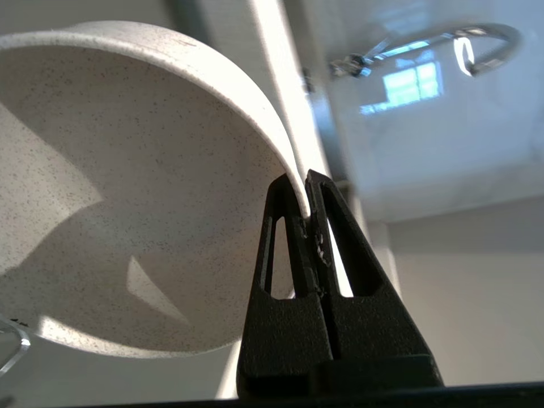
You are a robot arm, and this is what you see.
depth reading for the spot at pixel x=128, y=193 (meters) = 0.179
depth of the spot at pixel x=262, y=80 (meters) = 0.275
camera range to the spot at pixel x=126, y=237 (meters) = 0.185
